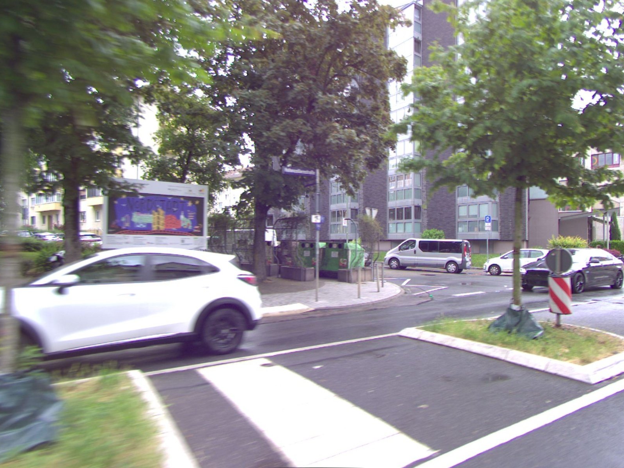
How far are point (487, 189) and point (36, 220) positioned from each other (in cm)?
7461

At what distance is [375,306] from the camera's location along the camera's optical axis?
12.9m

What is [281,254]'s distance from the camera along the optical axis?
60.2ft

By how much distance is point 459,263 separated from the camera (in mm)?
21996

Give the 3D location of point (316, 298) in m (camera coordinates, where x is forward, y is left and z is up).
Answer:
(10.61, -0.14, -1.72)

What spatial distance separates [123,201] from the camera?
11.4 meters

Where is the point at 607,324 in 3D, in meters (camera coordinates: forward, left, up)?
(6.76, -5.27, -1.55)

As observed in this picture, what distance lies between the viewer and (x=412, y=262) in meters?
23.8

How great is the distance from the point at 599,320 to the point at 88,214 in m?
58.2

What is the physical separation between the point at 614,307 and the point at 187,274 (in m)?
9.23

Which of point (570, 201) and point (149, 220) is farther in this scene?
point (149, 220)

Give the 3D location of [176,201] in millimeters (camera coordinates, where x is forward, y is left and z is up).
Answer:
(12101, 4248, 970)

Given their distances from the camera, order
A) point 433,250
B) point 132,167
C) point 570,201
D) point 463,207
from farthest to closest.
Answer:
point 132,167 > point 463,207 > point 433,250 > point 570,201

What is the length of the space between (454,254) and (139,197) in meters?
17.2

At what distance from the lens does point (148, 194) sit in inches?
460

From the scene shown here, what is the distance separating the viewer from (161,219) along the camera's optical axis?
11900mm

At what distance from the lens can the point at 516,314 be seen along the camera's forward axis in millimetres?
5677

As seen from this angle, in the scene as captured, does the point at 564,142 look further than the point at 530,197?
No

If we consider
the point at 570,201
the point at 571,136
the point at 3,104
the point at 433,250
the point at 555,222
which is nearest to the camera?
the point at 3,104

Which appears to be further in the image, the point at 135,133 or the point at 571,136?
the point at 135,133

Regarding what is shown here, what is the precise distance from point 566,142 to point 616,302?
5784 mm

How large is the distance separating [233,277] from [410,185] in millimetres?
27228

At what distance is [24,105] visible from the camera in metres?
3.03
